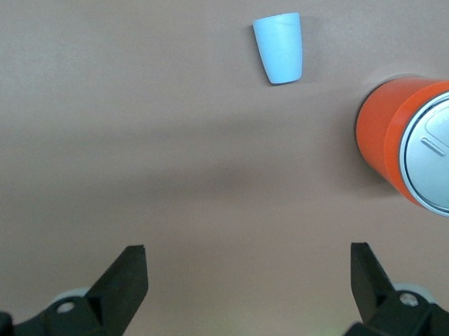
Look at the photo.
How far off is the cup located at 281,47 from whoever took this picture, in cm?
54.5

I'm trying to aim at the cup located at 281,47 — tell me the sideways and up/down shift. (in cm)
right by 2.9, then up by 13.1

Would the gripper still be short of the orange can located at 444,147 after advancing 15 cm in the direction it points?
Yes

